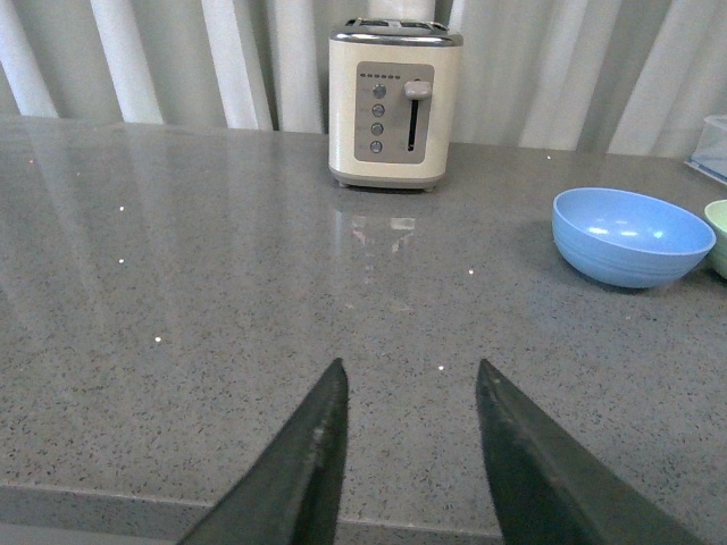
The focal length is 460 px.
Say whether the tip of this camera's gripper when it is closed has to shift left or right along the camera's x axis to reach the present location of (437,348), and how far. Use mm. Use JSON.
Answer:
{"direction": "right", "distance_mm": 46}

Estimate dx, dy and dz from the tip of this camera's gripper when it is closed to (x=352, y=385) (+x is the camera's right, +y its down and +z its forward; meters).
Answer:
(-0.016, 0.048, 0.195)

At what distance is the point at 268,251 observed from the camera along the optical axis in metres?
0.446

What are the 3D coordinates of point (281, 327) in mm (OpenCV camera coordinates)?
(-62, 37, 346)

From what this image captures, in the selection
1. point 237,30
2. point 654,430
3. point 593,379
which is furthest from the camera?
point 237,30

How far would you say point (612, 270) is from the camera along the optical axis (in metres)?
0.373

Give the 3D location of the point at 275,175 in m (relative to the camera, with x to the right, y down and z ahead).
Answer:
(-0.122, -0.144, 0.632)

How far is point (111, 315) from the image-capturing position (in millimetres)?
354

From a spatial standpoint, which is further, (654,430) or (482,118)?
(482,118)

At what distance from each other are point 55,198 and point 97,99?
1.314 ft

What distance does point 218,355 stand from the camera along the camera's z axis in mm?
318

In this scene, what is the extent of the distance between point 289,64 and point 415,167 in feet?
1.148

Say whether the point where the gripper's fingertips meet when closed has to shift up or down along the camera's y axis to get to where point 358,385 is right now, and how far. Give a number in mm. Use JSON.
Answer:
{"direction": "down", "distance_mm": 48}

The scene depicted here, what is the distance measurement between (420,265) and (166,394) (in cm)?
24.8

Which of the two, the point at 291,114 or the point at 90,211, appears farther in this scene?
the point at 291,114

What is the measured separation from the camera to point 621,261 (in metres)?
0.362

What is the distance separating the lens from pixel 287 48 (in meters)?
0.729

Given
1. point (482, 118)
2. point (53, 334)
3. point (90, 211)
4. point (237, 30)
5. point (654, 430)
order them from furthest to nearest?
point (482, 118) → point (237, 30) → point (90, 211) → point (53, 334) → point (654, 430)

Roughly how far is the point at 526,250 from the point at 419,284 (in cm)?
13.5

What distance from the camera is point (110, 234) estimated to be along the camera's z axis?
0.469 meters

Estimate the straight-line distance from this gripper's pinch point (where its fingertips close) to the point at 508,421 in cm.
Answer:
2.8

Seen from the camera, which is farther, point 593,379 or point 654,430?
point 593,379

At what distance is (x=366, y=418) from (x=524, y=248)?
278 mm

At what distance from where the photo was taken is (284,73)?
75.6 centimetres

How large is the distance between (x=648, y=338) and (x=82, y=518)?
392 millimetres

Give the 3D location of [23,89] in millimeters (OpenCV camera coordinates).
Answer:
(-609, -341, 805)

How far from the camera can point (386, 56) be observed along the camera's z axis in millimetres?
479
